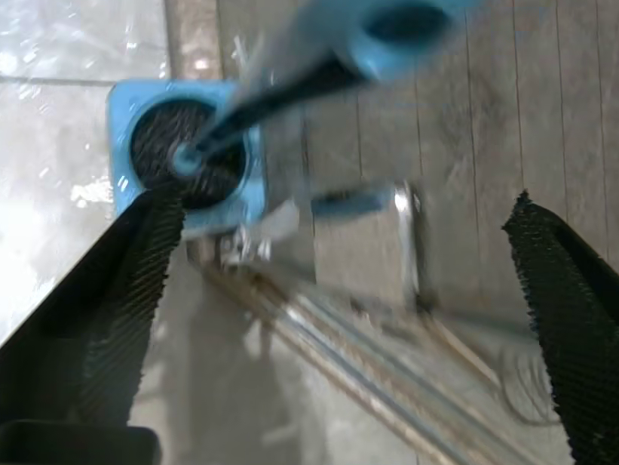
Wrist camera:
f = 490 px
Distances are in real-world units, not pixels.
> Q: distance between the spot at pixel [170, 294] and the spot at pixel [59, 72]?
Roughly 8 in.
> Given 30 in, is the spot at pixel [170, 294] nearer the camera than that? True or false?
true
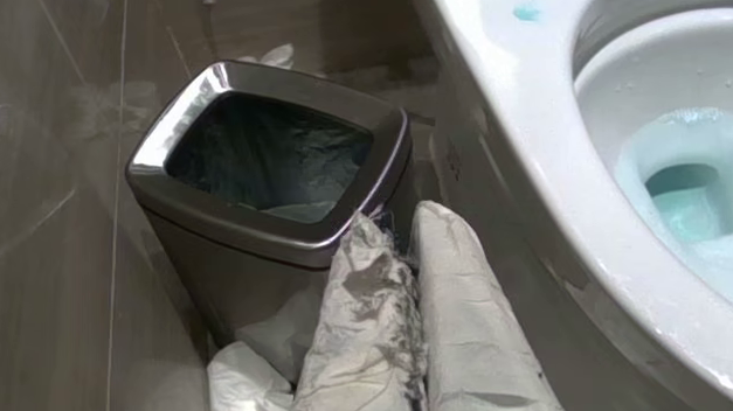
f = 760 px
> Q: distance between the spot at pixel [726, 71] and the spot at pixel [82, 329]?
Roughly 20 in.
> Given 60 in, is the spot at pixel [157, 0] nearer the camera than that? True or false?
true
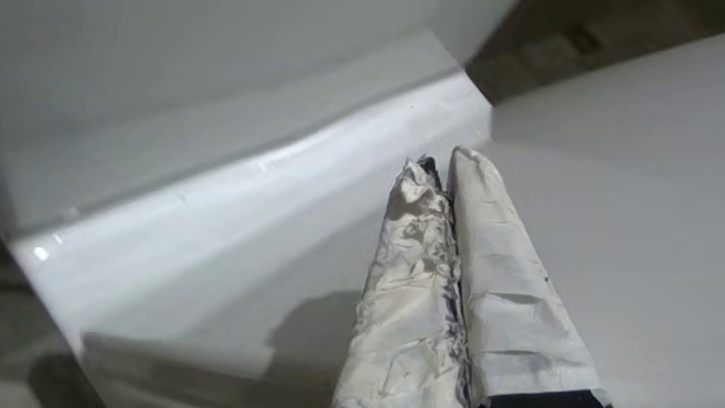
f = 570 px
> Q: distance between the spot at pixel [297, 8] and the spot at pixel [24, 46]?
Roughly 5 in.
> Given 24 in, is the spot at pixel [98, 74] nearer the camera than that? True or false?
true
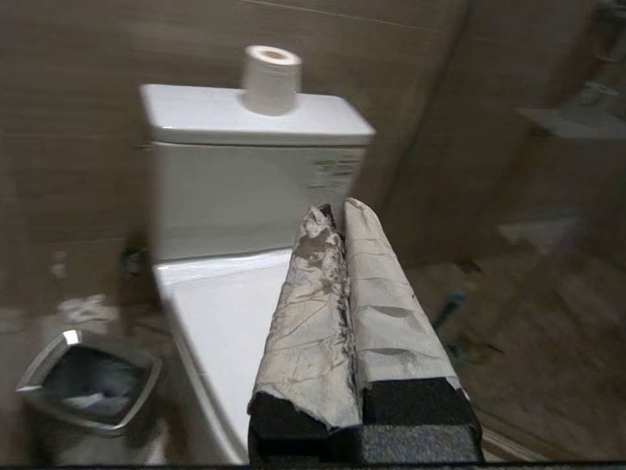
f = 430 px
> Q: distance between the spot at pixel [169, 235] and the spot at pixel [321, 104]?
Roughly 17 in.
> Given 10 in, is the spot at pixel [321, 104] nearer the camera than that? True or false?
false
